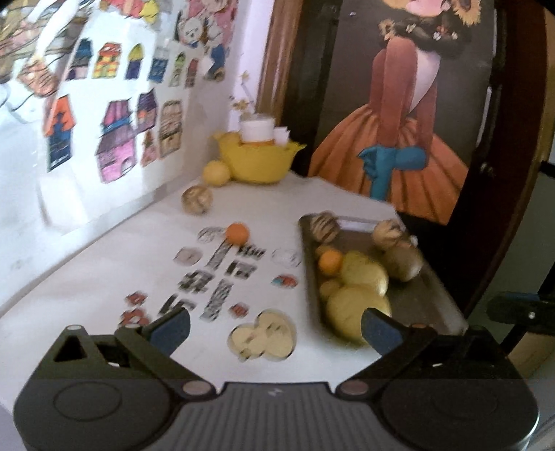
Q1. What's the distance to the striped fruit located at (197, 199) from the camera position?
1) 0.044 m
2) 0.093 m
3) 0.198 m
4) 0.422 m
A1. 4

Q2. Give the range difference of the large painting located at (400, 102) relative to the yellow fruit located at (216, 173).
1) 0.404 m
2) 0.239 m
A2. 2

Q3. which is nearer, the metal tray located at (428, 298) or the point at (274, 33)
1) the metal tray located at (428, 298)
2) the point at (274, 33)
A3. 1

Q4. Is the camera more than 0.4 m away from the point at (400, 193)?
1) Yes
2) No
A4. 1

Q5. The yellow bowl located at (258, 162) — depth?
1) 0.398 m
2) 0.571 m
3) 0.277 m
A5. 2

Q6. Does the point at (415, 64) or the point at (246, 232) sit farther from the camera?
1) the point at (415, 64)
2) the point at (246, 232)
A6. 1

